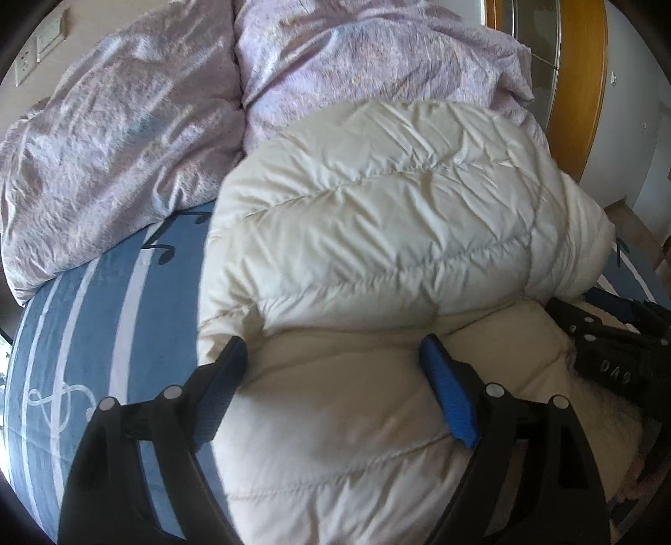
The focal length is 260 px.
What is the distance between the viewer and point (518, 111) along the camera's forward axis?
304mm

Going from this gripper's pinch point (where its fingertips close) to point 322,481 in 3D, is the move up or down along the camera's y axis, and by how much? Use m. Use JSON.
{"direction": "down", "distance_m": 0.033}

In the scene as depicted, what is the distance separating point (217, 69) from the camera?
237mm

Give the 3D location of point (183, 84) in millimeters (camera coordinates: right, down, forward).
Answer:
(-189, -236, 218)

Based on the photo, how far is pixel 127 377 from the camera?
0.158 meters

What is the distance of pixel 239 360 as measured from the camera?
93 millimetres

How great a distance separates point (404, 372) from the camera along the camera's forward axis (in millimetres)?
100

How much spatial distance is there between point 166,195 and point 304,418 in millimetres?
330

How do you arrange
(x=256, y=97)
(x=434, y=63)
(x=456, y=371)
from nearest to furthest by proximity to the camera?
(x=456, y=371)
(x=434, y=63)
(x=256, y=97)

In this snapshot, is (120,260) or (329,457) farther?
(120,260)

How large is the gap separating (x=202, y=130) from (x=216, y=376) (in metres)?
0.317

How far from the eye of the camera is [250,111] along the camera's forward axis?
11.58 inches

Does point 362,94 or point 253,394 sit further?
point 362,94

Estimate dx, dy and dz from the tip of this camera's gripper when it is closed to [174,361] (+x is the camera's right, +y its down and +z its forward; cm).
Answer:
(-12.9, 3.7, 4.1)

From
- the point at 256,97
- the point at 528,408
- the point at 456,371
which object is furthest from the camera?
the point at 256,97

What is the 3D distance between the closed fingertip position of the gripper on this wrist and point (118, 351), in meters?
0.215

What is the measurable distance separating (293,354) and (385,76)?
1.067ft

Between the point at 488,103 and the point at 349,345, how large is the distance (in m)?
0.386

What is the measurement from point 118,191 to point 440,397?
40.3cm

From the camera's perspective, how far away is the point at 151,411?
2.14 inches

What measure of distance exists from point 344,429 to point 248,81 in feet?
1.295

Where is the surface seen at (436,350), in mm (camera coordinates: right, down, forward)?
(41, 31, 95)

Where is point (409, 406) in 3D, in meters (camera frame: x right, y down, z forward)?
(0.028, 0.050, 0.085)

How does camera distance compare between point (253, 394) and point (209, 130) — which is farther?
point (209, 130)

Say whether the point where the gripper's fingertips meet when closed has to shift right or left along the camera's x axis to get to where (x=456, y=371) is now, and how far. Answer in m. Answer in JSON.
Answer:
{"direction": "right", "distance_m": 0.044}

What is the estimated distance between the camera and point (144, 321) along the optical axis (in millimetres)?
197

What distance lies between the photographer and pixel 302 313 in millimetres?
103
